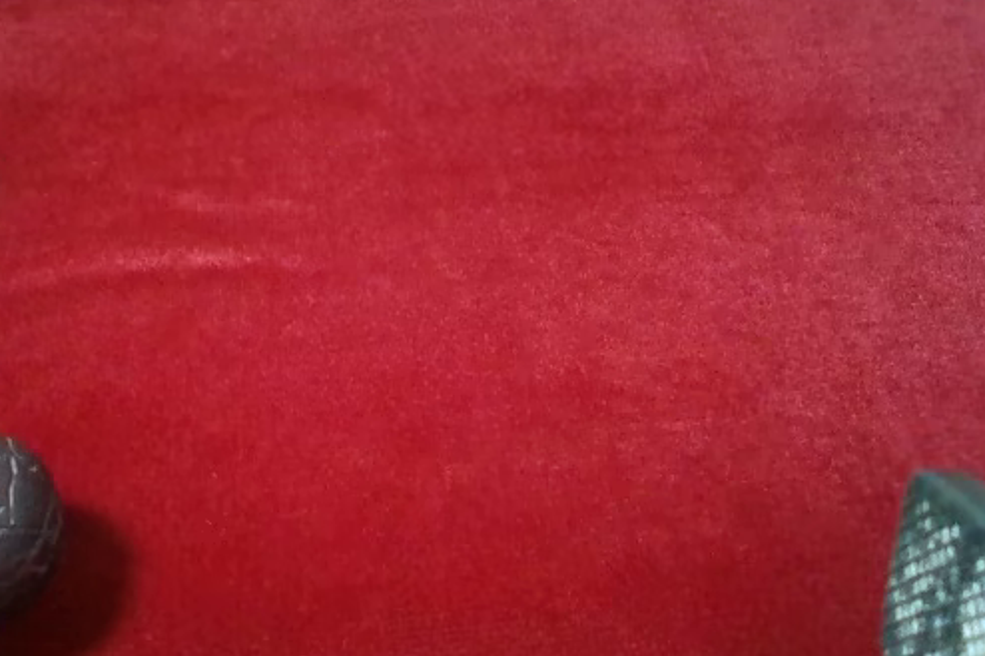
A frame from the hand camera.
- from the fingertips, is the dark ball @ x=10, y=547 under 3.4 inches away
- yep
